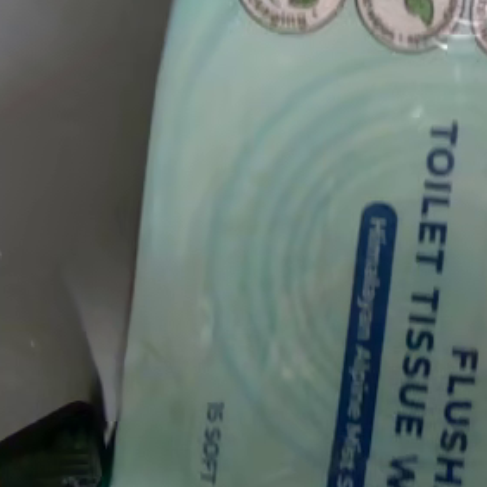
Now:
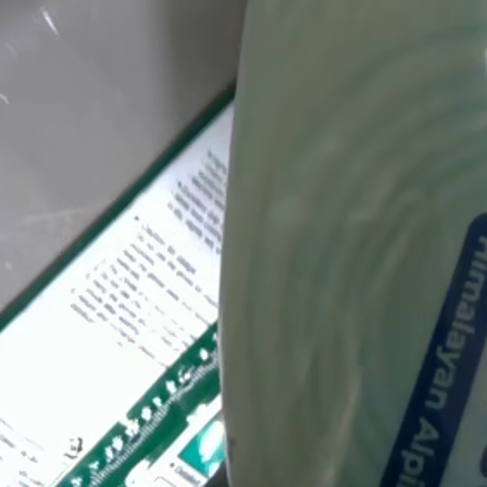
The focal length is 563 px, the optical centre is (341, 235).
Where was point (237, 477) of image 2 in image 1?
on the gripper
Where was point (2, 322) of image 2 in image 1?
out of view
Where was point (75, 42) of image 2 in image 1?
out of view
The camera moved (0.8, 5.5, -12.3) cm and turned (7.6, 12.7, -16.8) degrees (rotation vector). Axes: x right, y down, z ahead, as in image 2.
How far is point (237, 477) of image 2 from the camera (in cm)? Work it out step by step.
In image 1: it moves with the camera, so can't triangulate
Estimated depth ≈ 6.6 cm
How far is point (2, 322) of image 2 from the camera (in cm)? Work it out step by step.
In image 1: out of view, so can't triangulate
Estimated depth ≈ 18.9 cm
